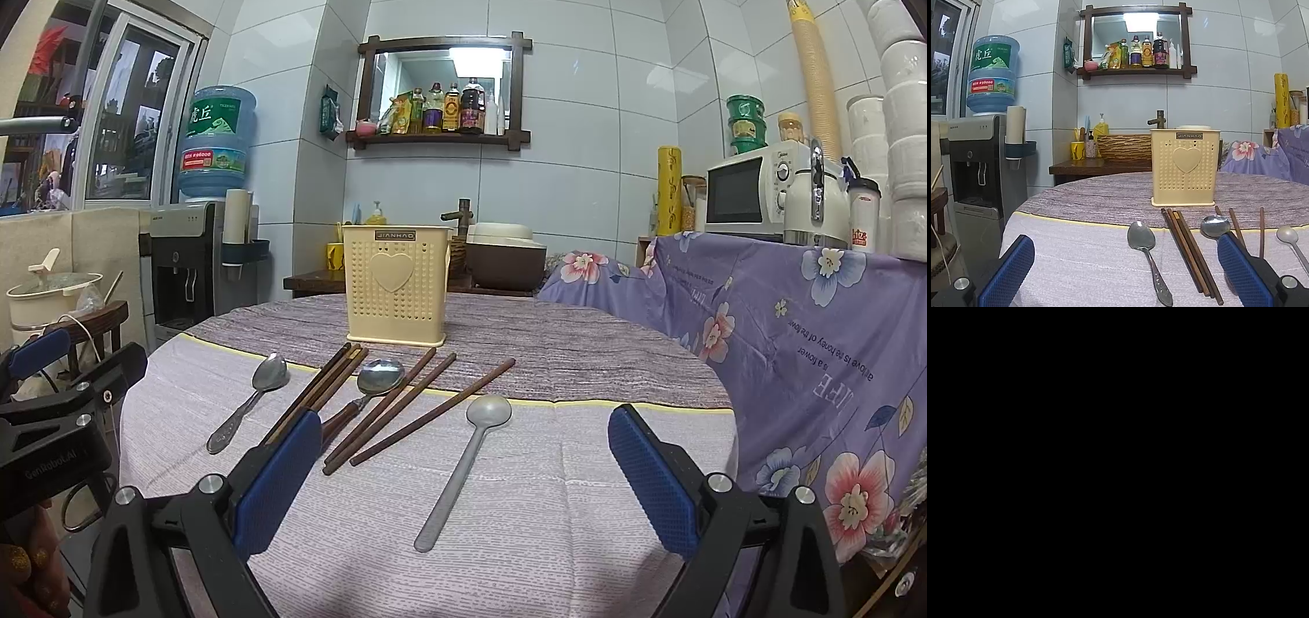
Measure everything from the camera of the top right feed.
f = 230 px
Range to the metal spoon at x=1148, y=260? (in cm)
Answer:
24.5 cm or so.
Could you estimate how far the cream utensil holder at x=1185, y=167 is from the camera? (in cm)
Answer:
Somewhere near 43.8 cm.
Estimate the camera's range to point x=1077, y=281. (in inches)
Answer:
Looks like 8.2 in.
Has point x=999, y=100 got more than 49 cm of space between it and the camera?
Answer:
yes
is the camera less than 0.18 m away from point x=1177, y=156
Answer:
no
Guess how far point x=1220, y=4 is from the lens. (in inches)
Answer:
52.2 in.
